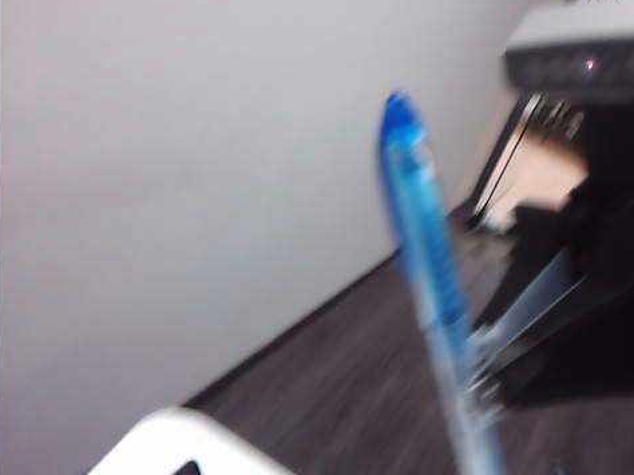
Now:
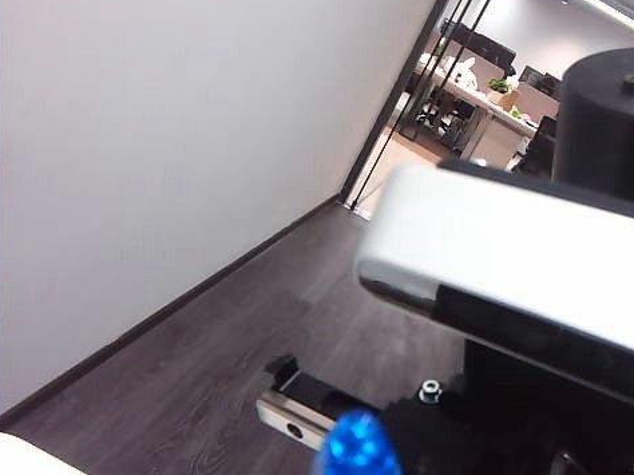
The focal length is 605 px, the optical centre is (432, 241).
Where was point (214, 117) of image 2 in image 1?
[354, 133]
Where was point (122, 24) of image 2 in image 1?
[276, 55]
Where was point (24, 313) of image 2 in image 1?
[198, 314]
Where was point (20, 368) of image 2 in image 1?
[195, 363]
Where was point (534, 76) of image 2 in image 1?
out of view
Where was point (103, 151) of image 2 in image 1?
[262, 170]
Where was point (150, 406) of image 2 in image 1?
[302, 401]
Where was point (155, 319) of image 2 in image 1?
[305, 321]
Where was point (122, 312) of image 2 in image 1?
[277, 314]
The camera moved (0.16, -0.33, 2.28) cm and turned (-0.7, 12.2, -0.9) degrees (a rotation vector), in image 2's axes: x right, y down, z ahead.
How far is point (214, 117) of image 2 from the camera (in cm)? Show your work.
In image 1: (354, 133)
Lens distortion: small
Corrected for the turn = (354, 133) rotated by (0.7, -12.2, 0.9) degrees = (219, 117)
Shift in x = 219 - 214 = 5 px, too small to triangulate
Depth: about 147.0 cm
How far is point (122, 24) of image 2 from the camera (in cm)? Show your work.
In image 1: (276, 55)
Lens distortion: small
Corrected for the turn = (276, 55) rotated by (0.7, -12.2, 0.9) degrees = (131, 27)
Shift in x = 131 - 122 = 9 px, too small to triangulate
Depth: about 98.9 cm
